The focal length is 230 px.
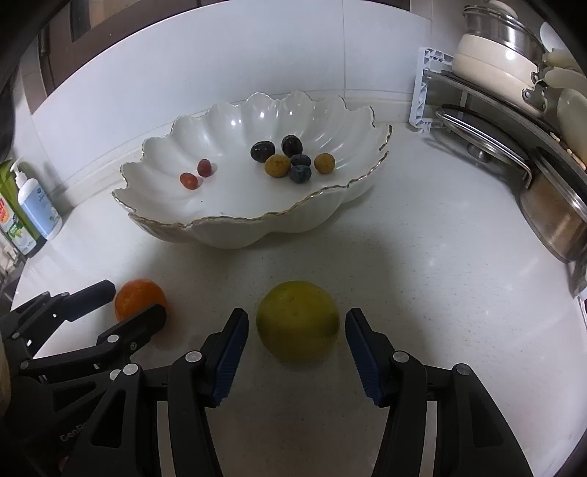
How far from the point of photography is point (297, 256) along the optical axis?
0.182 meters

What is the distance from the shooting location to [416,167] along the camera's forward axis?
0.849ft

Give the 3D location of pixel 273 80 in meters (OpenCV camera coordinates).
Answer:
(-0.038, -0.270, 0.280)

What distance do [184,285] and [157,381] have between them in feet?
0.389

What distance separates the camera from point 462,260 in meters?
0.167

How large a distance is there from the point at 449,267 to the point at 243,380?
184mm

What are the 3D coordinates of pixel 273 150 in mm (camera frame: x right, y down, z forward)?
(-28, -120, 250)

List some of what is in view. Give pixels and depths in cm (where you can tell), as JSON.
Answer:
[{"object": "pot rack", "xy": [507, 105]}, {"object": "yellow-green fruit", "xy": [297, 321], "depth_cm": 10.8}, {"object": "scalloped bowl", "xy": [257, 228], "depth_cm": 13.2}]

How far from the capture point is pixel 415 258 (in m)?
0.172

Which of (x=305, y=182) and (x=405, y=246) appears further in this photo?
(x=305, y=182)

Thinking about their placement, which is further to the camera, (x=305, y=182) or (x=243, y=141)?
(x=243, y=141)

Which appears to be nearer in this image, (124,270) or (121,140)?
(124,270)

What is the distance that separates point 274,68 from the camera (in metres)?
0.263

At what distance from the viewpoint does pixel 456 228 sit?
0.190m

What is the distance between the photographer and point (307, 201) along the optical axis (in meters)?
0.118

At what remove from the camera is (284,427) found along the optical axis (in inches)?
4.15

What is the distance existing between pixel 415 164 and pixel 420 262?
16.8 centimetres

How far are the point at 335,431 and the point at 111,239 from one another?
12.15 inches
